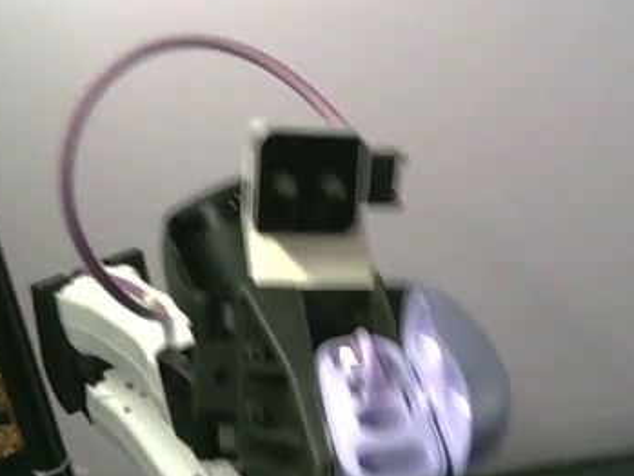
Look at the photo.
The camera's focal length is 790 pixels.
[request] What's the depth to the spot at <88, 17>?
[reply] 0.672 meters
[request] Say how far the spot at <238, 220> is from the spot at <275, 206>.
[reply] 0.058 meters
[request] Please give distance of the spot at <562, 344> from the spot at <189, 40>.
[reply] 0.469 meters
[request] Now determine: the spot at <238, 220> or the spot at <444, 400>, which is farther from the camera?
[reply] the spot at <238, 220>
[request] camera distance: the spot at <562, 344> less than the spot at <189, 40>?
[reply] no
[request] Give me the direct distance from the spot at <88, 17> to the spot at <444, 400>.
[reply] 0.568 meters
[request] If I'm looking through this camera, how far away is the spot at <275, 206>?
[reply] 0.291 meters
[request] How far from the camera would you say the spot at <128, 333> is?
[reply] 0.502 meters
